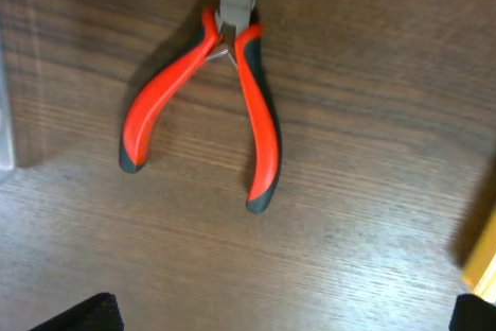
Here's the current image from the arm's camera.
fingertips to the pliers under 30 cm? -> Yes.
